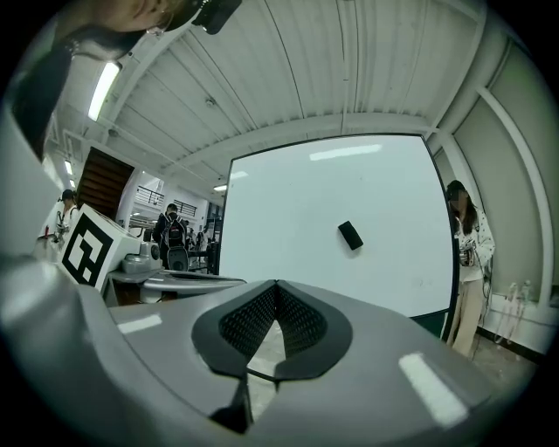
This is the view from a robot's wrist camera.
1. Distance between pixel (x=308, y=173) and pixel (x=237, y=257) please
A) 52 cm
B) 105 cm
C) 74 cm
A)
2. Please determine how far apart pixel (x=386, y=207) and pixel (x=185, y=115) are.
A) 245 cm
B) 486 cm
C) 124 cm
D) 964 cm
A)
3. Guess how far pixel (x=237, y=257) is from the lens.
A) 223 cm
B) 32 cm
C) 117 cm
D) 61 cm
D)
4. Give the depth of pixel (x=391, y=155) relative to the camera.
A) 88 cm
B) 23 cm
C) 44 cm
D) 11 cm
C)
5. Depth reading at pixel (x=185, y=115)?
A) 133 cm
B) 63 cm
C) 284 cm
A)
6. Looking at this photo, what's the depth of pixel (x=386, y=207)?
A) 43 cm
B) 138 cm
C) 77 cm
A)
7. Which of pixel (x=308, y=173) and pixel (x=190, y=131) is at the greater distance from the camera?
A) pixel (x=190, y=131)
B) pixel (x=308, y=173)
A)
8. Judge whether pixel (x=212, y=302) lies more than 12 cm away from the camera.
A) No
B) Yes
A)
